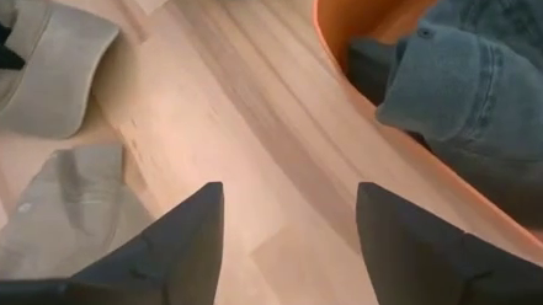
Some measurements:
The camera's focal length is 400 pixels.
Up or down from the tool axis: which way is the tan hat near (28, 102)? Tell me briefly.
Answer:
Shift down.
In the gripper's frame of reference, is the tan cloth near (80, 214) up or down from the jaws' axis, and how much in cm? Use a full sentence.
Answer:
Looking through the wrist camera, the vertical separation between the gripper's forward line and the tan cloth near (80, 214) is 12.6 cm down.
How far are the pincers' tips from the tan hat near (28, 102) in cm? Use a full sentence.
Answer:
The tan hat near (28, 102) lies roughly 37.6 cm from the fingertips.
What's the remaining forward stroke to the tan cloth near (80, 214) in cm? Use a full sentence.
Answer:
Looking down the gripper's axis, the fingertips are behind the tan cloth near (80, 214) by 19.1 cm.
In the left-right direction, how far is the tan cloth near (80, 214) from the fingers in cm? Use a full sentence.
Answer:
Compared with the fingertips, the tan cloth near (80, 214) sits off to the side by 15.9 cm left.
